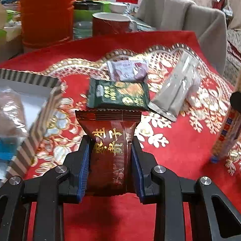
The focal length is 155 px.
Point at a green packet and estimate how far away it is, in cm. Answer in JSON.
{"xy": [118, 93], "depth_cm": 22.5}
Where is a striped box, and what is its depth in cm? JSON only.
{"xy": [41, 113], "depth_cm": 15.2}
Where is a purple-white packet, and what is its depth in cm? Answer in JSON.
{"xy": [128, 69], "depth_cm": 25.8}
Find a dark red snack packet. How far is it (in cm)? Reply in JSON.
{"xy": [110, 141], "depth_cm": 10.4}
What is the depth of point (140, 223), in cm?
11.3
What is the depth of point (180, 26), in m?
0.483
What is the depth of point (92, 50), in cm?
29.7
